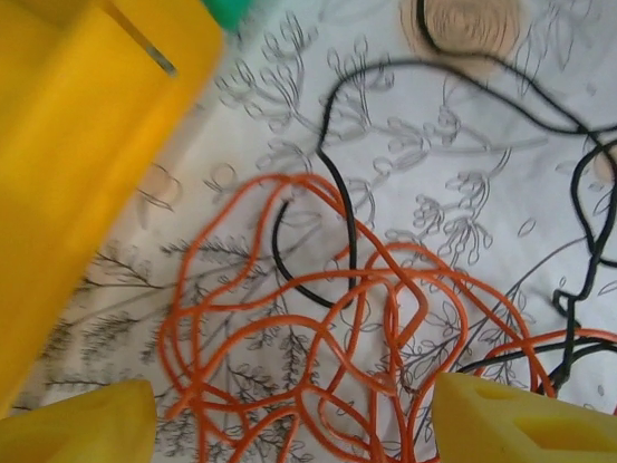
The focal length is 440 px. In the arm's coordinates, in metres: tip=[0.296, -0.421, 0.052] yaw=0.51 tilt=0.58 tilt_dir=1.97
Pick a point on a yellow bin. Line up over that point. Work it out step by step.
Yellow bin: pixel (63, 74)
Going straight down, the gripper lands at: (284, 373)
Offset right in the image: about -0.043 m
Offset up in the image: about 0.063 m
Image right, in the arm's axes = (cos(yaw), sin(yaw)) = (cos(0.51), sin(0.51)) = (0.873, 0.488)
Image up, in the arm's axes = (-sin(yaw), cos(yaw)) = (-0.488, 0.873)
Move = offset right * image right + offset up * image up = -0.043 * (0.873, 0.488) + 0.063 * (-0.488, 0.873) = (-0.068, 0.034) m
Goal = tip + move = (0.296, -0.421) + (-0.068, 0.034) = (0.228, -0.387) m
Distance to move = sqrt((-0.068)^2 + 0.034^2) = 0.076 m
Already lined up (within 0.02 m)? 0.076 >= 0.02, so no
